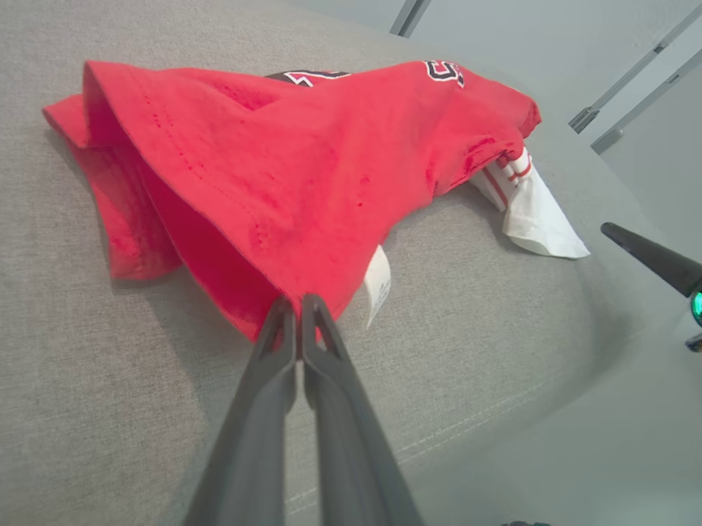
Where along the depth axis is the surface at <684, 79>, counting from the camera? No need to be exact. Answer: The distance from the camera to the surface at <684, 79> comes out to 45 inches.
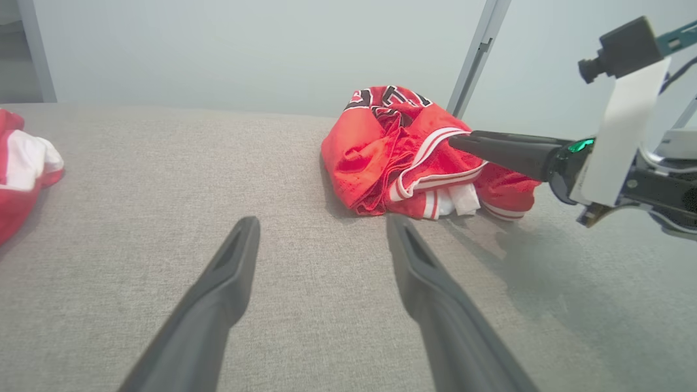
Where along the depth axis is the garment at <381, 148>, counting from the camera? No need to be exact. Answer: The distance from the camera to the garment at <381, 148> comes out to 12 inches.
